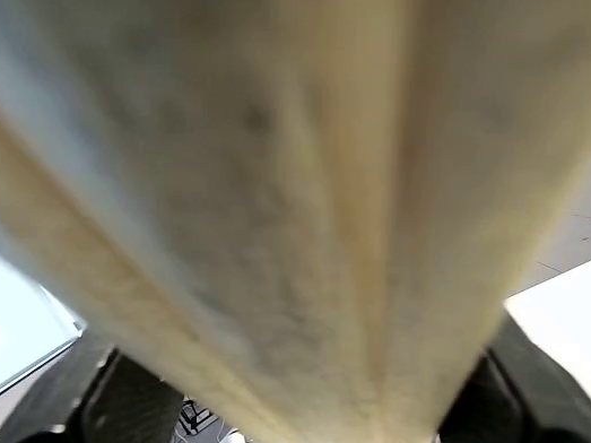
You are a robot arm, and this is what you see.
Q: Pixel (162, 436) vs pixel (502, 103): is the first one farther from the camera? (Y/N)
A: Y
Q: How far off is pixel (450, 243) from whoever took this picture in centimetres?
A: The depth is 5.0cm.
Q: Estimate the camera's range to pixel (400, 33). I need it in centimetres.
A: Somewhere near 4.7cm.
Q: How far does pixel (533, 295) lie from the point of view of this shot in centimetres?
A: Estimated at 60.0cm.
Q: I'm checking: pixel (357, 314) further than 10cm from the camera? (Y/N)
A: N
